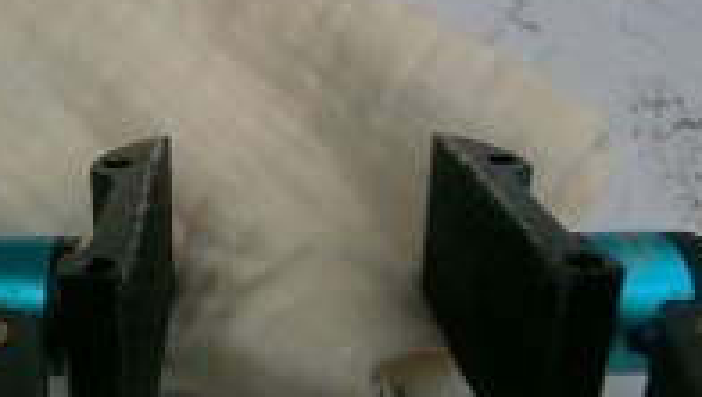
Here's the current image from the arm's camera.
Q: distance from camera to the point at column 635, row 280? Roughly is fine. Write numbers in words.
A: Seventy-nine millimetres
Q: Give me the range from the camera to the point at column 37, row 309. Roughly is fine. Write numbers in words.
A: Seventy millimetres
Q: How far is the point at column 624, row 295 from where the picture was taken? Roughly is fine. Write numbers in words.
A: Seventy-eight millimetres
Q: How distant is the point at column 231, row 348 from the point at column 173, row 284? Roughly is fine. Write numbers in words.
A: Eleven millimetres
Q: Please compute the straight-line distance between the point at column 635, row 280 and the point at column 485, row 169. Roughly is fine. Write numbers in words.
A: Eighteen millimetres
